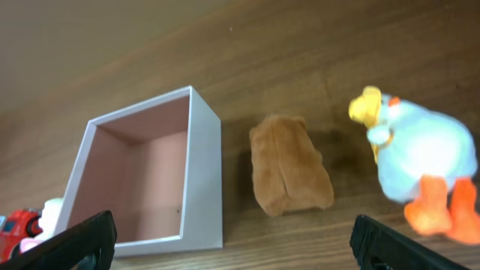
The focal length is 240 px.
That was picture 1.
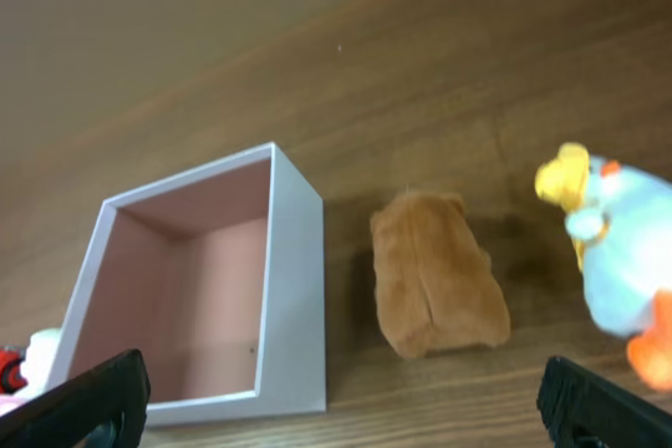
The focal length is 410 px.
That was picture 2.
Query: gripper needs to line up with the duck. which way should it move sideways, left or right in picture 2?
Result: right
